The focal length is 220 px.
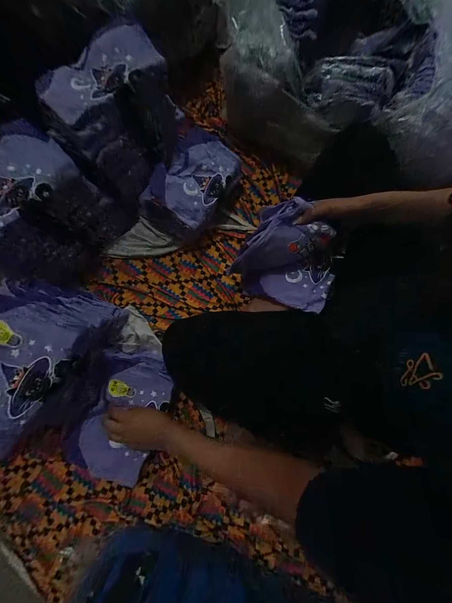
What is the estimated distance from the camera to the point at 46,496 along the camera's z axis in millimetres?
484

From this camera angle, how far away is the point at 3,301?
0.350 meters

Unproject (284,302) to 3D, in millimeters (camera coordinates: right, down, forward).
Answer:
(121, 2, 465)

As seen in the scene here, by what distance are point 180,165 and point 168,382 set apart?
0.477 m

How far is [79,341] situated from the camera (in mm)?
377

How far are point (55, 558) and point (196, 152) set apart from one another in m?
0.908

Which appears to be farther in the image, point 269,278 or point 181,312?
point 181,312

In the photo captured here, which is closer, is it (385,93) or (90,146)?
(90,146)

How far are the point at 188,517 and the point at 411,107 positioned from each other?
0.954 meters

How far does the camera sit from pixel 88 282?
0.559m

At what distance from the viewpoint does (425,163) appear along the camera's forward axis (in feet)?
1.560

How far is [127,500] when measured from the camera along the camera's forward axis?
19.01 inches

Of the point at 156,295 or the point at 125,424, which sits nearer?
the point at 125,424

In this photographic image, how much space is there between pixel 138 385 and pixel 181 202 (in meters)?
0.398

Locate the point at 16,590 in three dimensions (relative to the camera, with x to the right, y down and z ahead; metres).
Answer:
(-0.448, 0.619, 0.481)

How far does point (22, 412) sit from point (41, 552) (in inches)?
14.33

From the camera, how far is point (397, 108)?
45.4cm

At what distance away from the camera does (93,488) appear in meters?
0.489

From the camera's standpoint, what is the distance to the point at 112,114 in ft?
1.367

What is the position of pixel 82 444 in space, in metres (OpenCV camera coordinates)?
(-0.277, 0.276, 0.435)

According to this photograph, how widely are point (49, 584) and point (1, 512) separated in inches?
6.88
